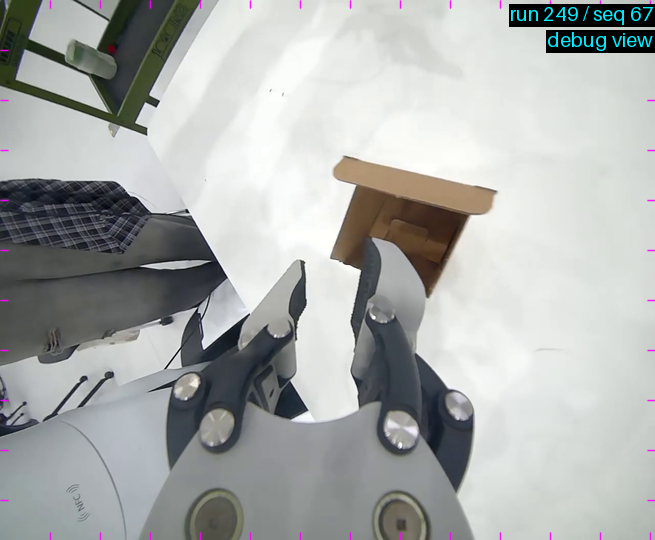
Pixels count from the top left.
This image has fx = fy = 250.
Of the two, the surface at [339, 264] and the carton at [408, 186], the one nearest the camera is the carton at [408, 186].
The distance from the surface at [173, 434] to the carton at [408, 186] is 128 mm.
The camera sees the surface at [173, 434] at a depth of 63 mm.
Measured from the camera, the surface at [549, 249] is 219 mm away.
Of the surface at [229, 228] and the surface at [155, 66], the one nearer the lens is the surface at [229, 228].
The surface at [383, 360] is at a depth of 73 mm.
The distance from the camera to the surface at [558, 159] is 208 mm.
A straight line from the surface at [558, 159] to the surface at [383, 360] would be 277 mm long.
